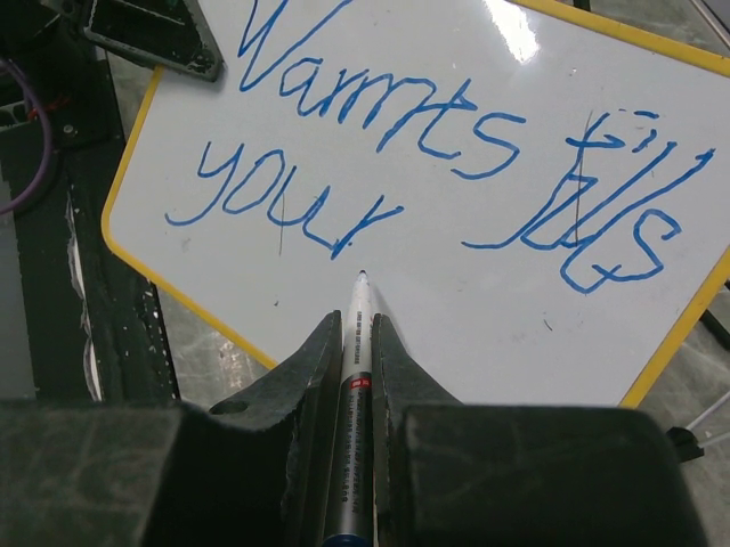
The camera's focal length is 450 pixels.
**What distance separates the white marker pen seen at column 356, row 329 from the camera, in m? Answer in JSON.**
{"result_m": 0.144}

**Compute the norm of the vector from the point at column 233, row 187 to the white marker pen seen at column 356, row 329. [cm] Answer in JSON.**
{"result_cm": 14.3}

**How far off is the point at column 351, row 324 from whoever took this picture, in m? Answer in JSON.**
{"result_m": 0.150}

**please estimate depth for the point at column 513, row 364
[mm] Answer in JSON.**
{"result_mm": 199}

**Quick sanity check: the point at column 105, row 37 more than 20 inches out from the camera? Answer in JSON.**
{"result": false}

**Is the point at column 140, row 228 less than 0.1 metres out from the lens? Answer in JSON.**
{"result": false}

